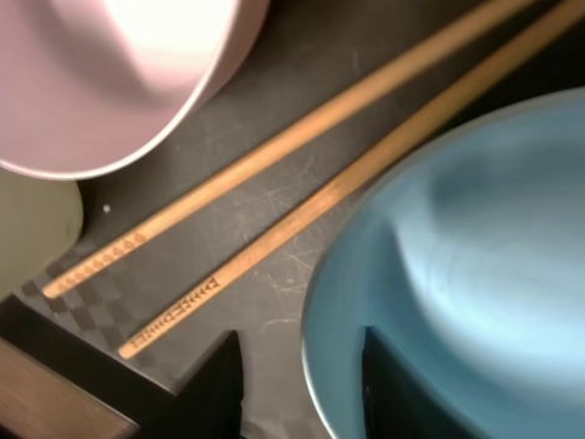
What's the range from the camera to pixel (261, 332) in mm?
Close to 164 mm.
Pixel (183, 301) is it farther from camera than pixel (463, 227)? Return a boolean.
True
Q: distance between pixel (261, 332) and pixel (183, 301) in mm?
Around 36 mm, point to point.
